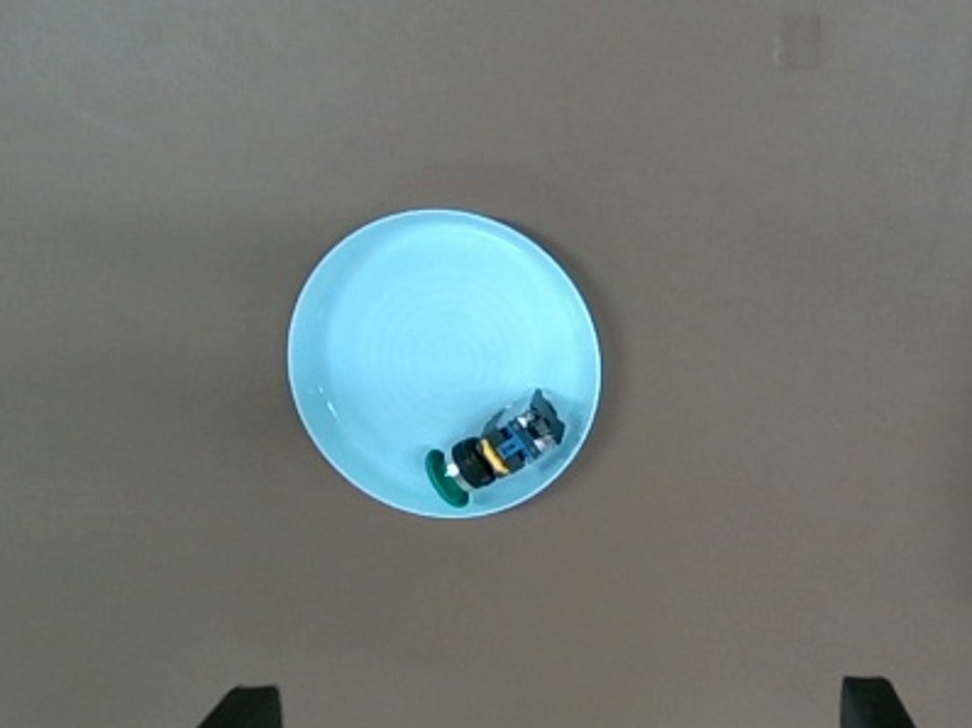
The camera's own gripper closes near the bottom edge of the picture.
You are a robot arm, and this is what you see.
how far r the fingers from the light blue plate at (438, 313)
Answer:
0.415m
